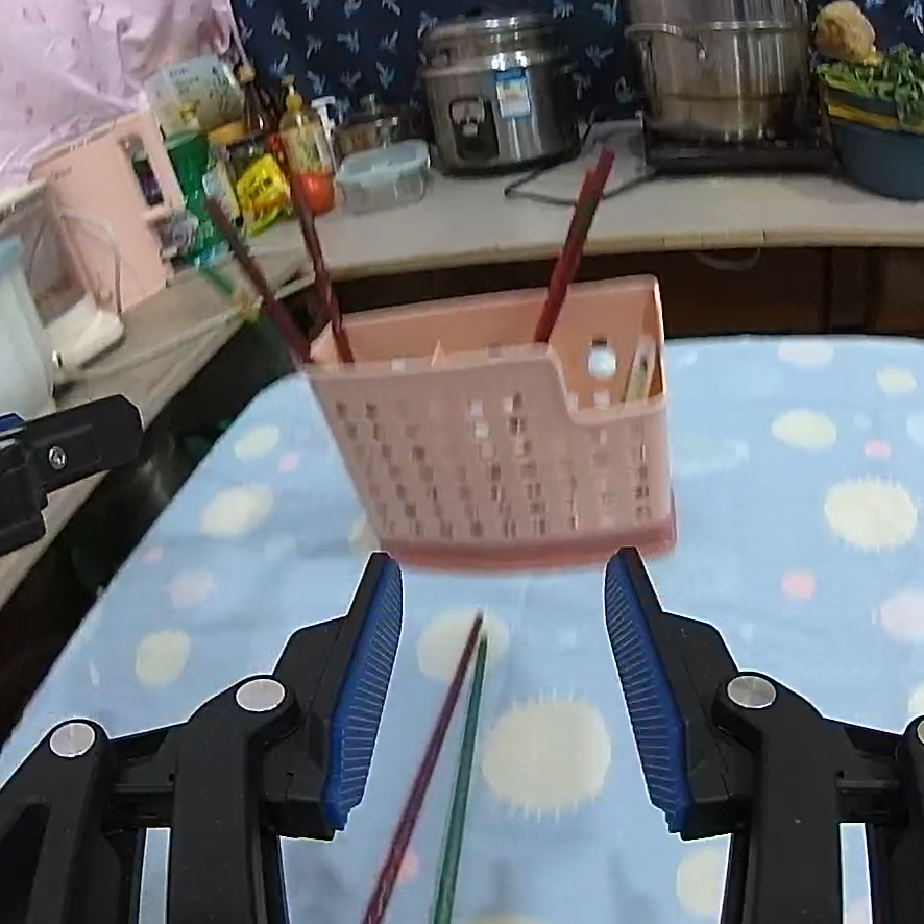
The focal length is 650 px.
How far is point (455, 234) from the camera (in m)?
0.793
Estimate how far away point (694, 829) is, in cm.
6.5
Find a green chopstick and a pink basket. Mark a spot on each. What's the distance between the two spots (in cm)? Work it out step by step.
Green chopstick: pixel (448, 861), depth ≈ 23.4 cm
Pink basket: pixel (489, 447), depth ≈ 33.1 cm
Offset across the image ≈ 18.0 cm
Depth offset = 33.1 - 23.4 = 9.7 cm
Straight-line distance = √(offset across the image² + depth offset²) = √(18.0² + 9.7²) = 20.4 cm
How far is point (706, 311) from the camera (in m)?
0.832
